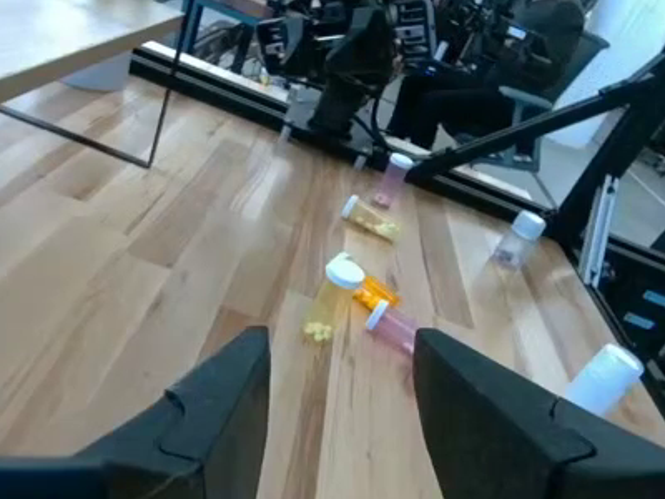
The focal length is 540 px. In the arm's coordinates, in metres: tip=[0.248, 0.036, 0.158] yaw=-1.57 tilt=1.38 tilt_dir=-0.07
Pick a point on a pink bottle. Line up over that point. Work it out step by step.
Pink bottle: at (393, 328)
Going straight down, the gripper lands: below the picture
Offset right in the picture ≈ 0.125 m
Offset up in the picture ≈ 0.257 m
Picture right, in the arm's axes = (cos(yaw), sin(yaw)) = (cos(-1.57), sin(-1.57)) = (0.001, -1.000)
Picture up, in the arm's axes = (-sin(yaw), cos(yaw)) = (1.000, 0.001)
Move = offset right × picture right + offset up × picture up = 0.125 × (0.001, -1.000) + 0.257 × (1.000, 0.001) = (0.257, -0.125) m
Goal = tip + move = (0.248, 0.036) + (0.257, -0.125) = (0.505, -0.089) m
Distance to move = √(0.257² + (-0.125)²) = 0.286 m
Already lined up (within 0.02 m)? 0.286 ≥ 0.02, so no
